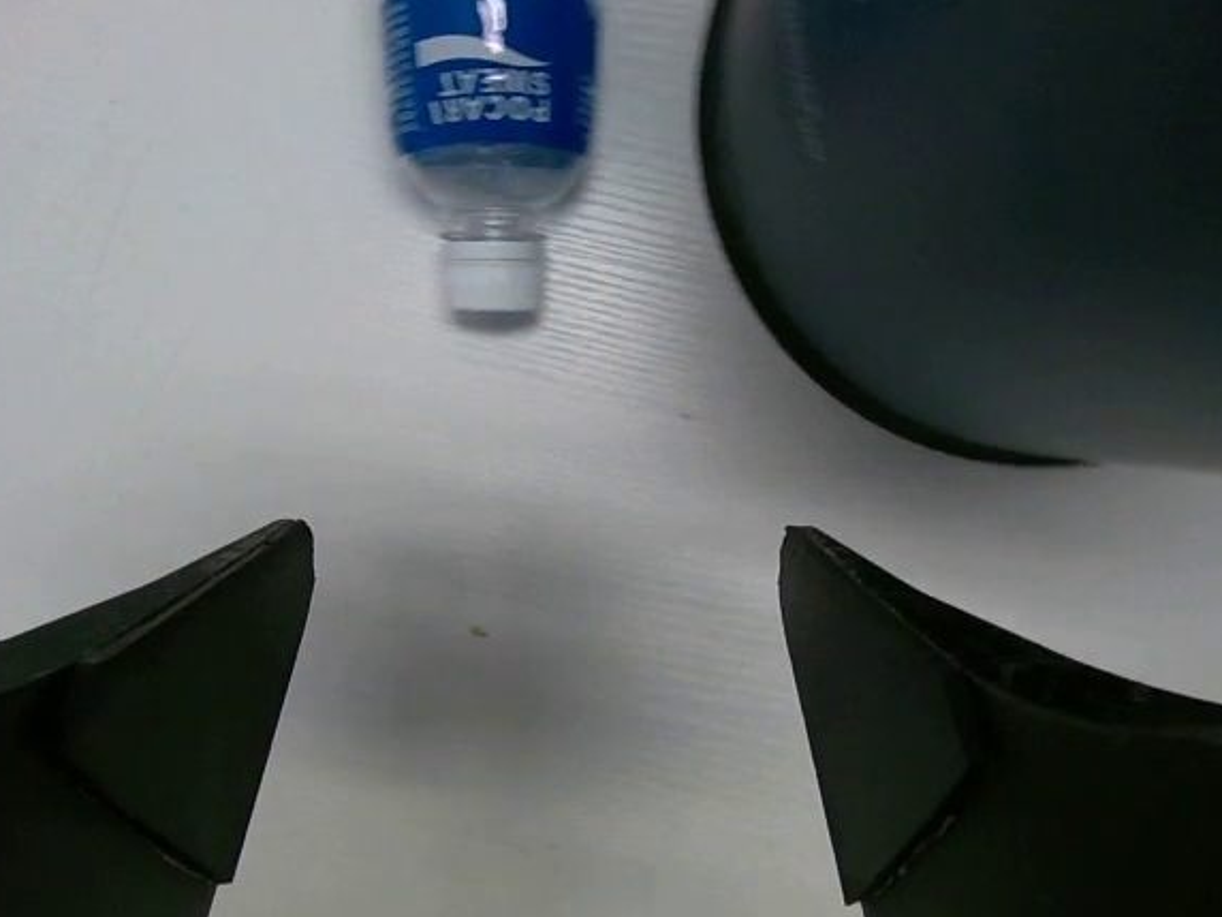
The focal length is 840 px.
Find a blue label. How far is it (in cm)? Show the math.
Pixel: (490, 9)
Edges: (387, 41), (594, 41)
Span in pixels = 594 − 387 = 207 px
Physical span ≈ 5.7 cm
Distance from the camera = focal length × physical span ÷ span in pixels = 840 × 5.7 ÷ 207 = 23.1 cm
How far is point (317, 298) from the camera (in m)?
0.28
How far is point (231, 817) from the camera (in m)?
0.12
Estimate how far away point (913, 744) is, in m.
0.09
